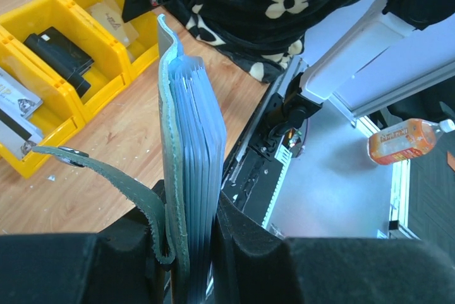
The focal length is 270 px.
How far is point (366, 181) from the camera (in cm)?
79.1
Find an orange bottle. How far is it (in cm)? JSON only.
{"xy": [406, 140], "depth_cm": 74.5}
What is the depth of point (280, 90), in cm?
74.7
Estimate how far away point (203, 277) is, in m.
0.096
